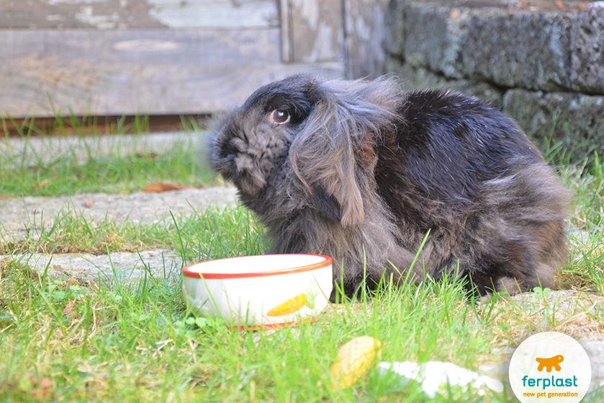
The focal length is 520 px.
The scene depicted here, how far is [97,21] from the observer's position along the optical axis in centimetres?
448

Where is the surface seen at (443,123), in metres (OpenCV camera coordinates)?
(0.51, -0.28, 1.89)

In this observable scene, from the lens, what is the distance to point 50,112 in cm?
452

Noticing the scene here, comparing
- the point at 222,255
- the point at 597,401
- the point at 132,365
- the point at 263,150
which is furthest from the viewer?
the point at 222,255

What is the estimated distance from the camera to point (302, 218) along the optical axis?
1831 millimetres

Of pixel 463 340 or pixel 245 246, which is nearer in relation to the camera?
pixel 463 340

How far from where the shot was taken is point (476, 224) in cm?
183

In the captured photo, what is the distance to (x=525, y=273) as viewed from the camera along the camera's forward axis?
1842mm

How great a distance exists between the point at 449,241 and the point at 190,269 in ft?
2.97

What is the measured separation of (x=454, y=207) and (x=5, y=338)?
1471 mm

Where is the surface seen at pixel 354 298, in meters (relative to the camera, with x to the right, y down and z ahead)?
(0.18, 0.32, 1.74)

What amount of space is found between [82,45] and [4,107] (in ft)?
2.73

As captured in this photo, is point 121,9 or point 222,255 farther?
point 121,9

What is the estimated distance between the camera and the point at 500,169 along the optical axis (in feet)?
6.03

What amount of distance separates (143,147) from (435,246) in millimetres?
3315

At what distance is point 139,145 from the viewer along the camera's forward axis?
15.2ft

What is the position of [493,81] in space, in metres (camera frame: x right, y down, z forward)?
(1.33, -0.83, 3.63)

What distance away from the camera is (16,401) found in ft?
3.76

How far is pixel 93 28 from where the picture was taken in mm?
4484

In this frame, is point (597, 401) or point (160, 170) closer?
point (597, 401)

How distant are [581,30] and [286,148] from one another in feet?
6.67

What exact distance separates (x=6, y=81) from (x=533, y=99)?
13.5 ft

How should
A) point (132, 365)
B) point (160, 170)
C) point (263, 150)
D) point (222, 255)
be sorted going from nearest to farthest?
point (132, 365) → point (263, 150) → point (222, 255) → point (160, 170)
